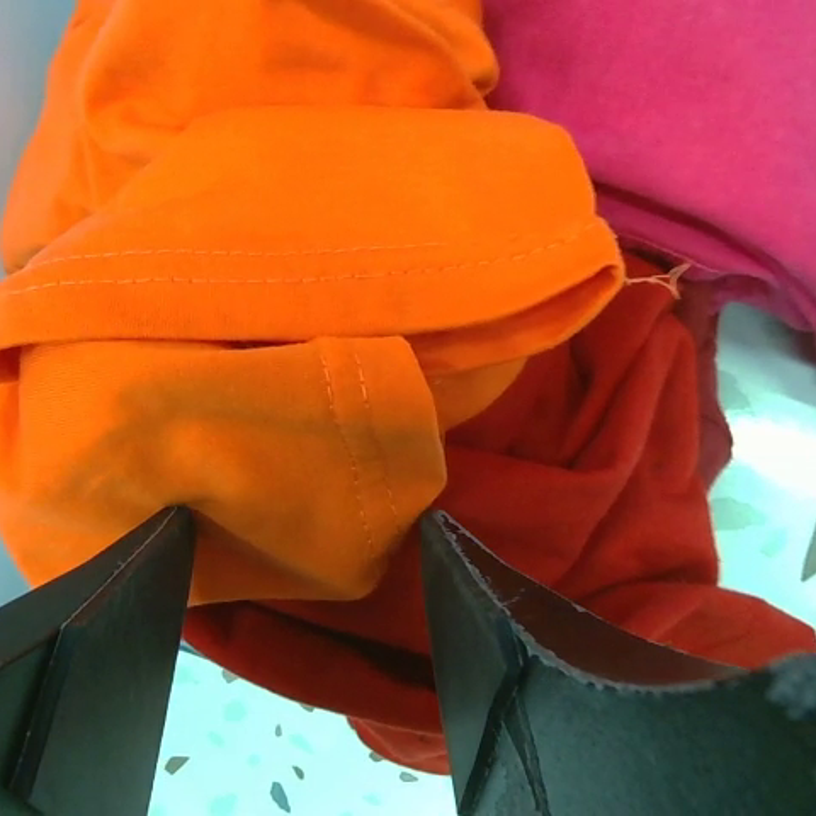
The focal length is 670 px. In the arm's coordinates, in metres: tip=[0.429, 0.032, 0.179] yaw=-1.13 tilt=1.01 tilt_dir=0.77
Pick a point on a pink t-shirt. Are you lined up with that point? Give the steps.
Pink t-shirt: at (721, 118)
Spot straight below the gripper: (304, 522)
Error right in the picture ≈ 0.090 m
Error up in the picture ≈ 0.099 m
Picture right, in the arm's axes = (cos(yaw), sin(yaw)) = (cos(-1.13), sin(-1.13)) = (0.427, -0.904)
Picture up, in the arm's axes = (-sin(yaw), cos(yaw)) = (0.904, 0.427)
Move = error right * picture right + error up * picture up = 0.090 * (0.427, -0.904) + 0.099 * (0.904, 0.427) = (0.128, -0.039) m
Goal = tip + move = (0.429, 0.032) + (0.128, -0.039) = (0.557, -0.007) m
Length of the move = sqrt(0.128^2 + (-0.039)^2) = 0.134 m
Lined up (within 0.02 m)? 0.134 >= 0.02, so no
